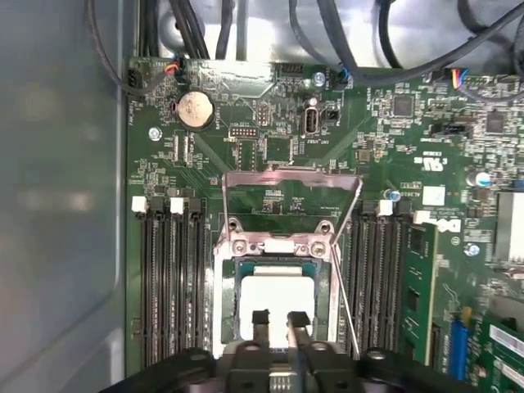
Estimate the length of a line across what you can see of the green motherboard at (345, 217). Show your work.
Physical span ~ 22.8 cm
Opposite edges: (127, 216), (497, 219)
Span in the image = sqrt((497 - 127)**2 + (219 - 216)**2) = 370 px
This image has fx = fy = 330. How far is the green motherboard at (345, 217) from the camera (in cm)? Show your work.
Depth = focal length * physical span / span in the image = 330 * 22.8 / 370 = 20.3 cm
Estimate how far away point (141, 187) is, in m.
0.192
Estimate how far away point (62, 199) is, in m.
0.131
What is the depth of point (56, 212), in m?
0.126
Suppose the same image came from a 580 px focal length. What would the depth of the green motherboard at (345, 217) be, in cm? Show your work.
Depth = focal length * physical span / span in the image = 580 * 22.8 / 370 = 35.7 cm
